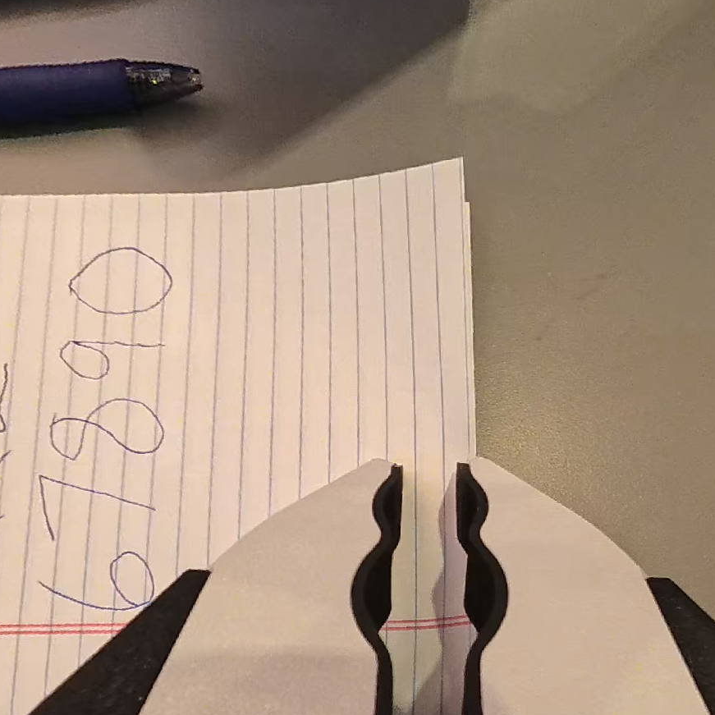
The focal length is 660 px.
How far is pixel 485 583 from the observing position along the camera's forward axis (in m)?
0.093

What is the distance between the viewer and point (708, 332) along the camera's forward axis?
0.157 metres

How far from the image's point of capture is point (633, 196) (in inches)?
6.78

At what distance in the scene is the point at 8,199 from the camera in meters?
0.182

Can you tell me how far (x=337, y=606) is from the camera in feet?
0.278
